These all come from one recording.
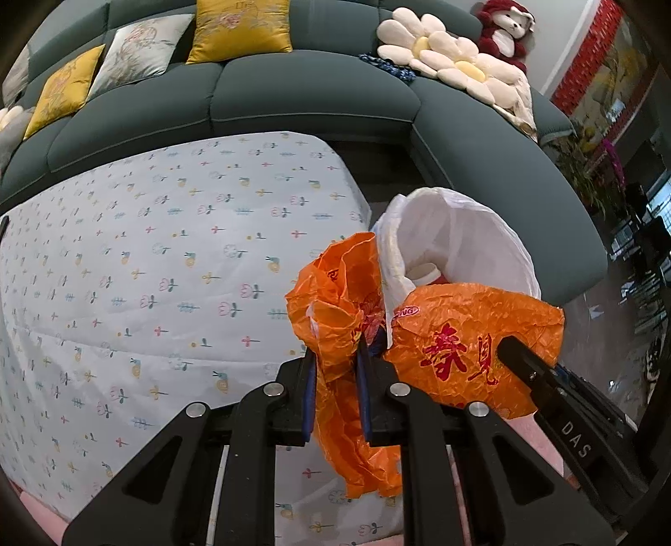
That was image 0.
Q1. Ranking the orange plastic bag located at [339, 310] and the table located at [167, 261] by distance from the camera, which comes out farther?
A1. table

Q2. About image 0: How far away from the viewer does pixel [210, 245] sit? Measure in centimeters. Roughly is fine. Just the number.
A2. 27

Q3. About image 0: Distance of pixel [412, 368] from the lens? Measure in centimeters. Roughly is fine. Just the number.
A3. 14

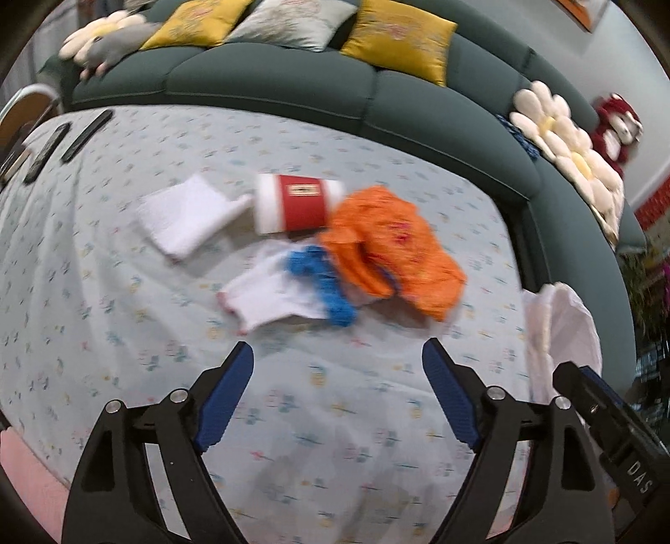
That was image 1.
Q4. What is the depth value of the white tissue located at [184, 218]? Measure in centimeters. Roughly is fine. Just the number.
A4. 23

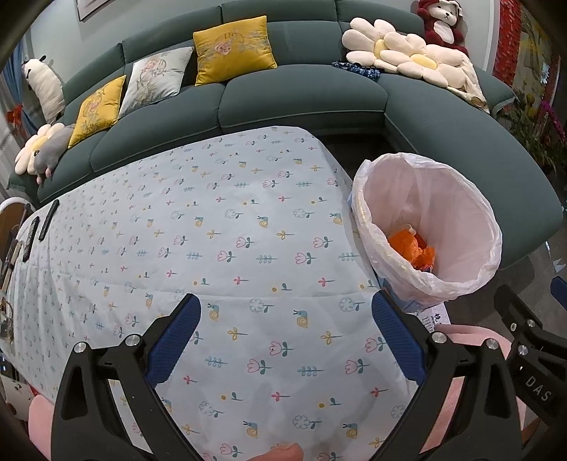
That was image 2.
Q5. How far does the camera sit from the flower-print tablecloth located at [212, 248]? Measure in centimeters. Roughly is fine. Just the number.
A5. 27

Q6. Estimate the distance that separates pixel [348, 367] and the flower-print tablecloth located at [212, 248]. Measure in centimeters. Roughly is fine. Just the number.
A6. 21

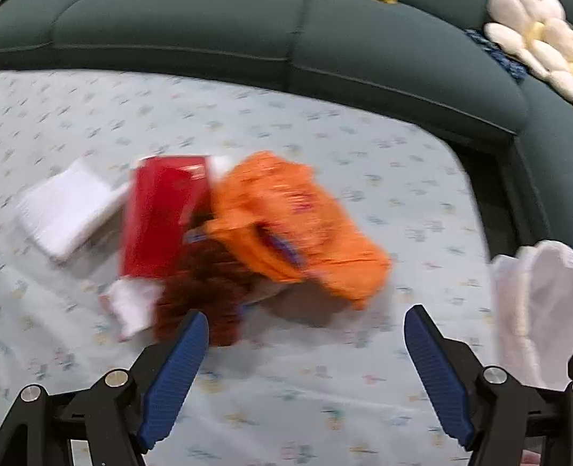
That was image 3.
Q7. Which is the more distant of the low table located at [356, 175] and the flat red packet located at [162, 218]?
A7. low table

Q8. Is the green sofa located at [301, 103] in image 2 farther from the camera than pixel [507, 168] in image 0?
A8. Yes.

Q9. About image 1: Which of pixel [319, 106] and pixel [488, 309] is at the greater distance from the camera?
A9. pixel [319, 106]

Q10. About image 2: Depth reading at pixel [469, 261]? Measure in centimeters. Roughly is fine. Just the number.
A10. 26

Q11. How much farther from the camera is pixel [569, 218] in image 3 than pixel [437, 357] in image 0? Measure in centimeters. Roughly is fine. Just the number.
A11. 40

